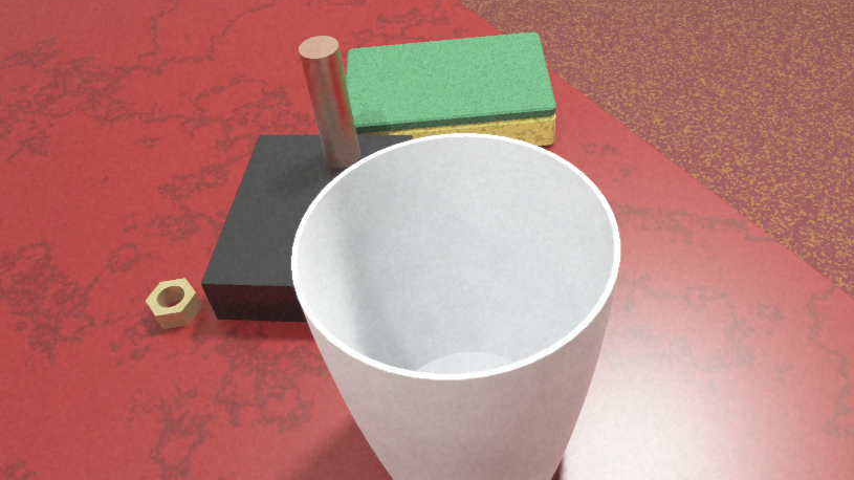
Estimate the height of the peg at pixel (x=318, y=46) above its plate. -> 6.2cm
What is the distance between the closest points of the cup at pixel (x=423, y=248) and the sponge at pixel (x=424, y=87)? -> 11.9cm
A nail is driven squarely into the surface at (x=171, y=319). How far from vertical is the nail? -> 89 deg
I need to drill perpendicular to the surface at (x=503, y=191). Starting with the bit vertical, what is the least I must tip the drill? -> 87 deg
